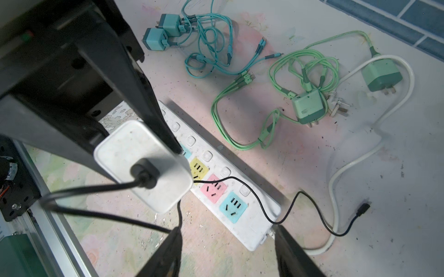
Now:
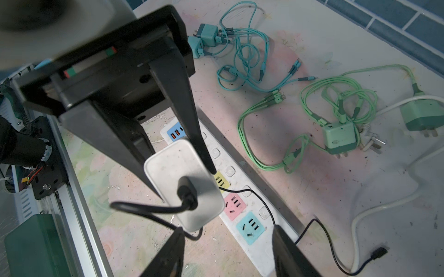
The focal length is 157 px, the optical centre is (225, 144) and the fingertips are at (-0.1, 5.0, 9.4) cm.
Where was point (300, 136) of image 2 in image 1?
[272, 112]
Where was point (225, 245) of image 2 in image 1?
[212, 230]
